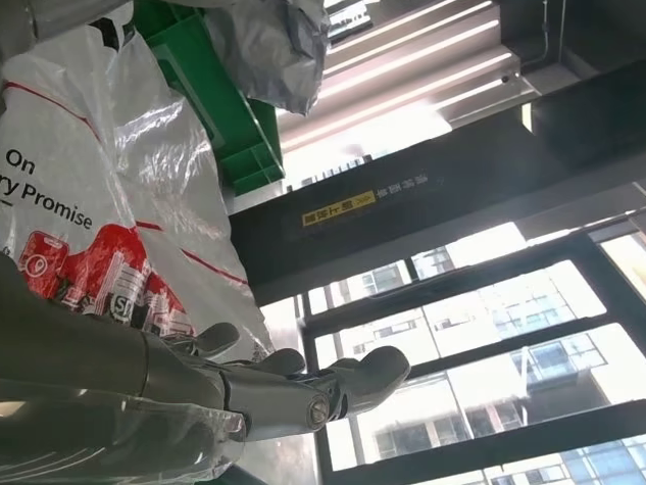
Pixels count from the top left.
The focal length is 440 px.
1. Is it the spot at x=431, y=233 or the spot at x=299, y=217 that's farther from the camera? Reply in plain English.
the spot at x=299, y=217
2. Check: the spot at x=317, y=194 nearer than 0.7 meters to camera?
yes
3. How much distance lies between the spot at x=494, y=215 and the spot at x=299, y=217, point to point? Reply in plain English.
Estimated: 0.209 meters.
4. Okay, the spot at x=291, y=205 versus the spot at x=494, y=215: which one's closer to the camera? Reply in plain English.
The spot at x=494, y=215 is closer to the camera.
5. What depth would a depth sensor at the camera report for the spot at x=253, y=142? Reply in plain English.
It's about 0.672 meters away.
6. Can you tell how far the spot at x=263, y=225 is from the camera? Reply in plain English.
Maybe 0.529 meters.
